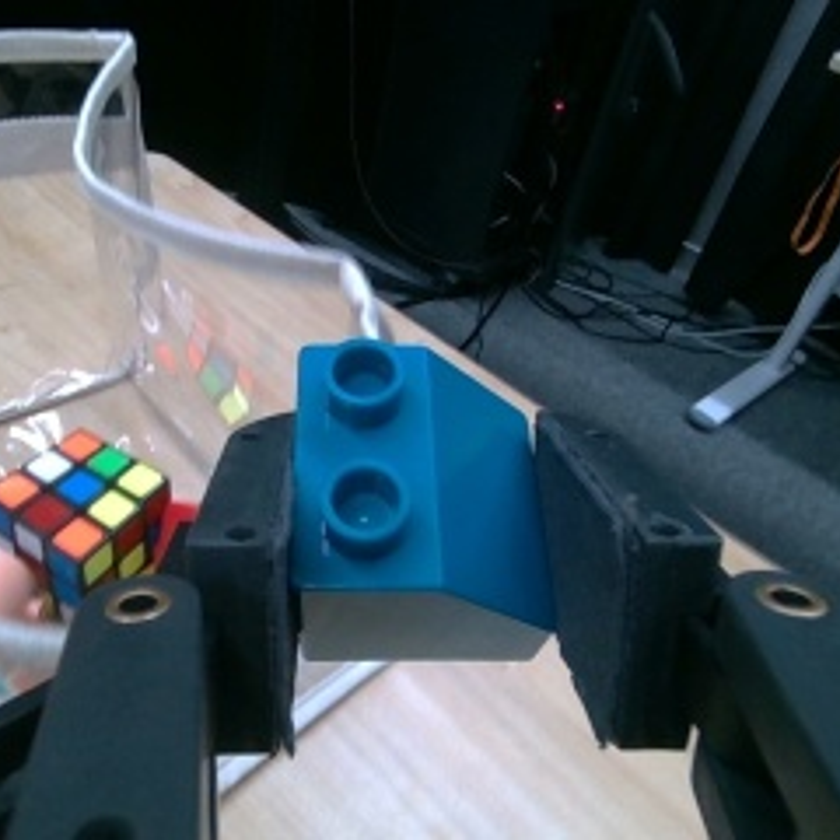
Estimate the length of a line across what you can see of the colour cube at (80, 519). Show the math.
True span: about 6.3 cm
Endpoints: (22, 557), (155, 473)
Span in pixels = sqrt((155 - 22)^2 + (557 - 473)^2) = 157 px
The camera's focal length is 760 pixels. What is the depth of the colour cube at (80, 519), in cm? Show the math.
Distance = focal length * true span / span in pixels = 760 * 6.3 / 157 = 30.5 cm
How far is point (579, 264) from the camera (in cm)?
217.7
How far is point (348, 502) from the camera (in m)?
0.078
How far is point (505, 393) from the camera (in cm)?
51.9
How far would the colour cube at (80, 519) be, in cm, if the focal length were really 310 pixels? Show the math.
Distance = focal length * true span / span in pixels = 310 * 6.3 / 157 = 12.4 cm
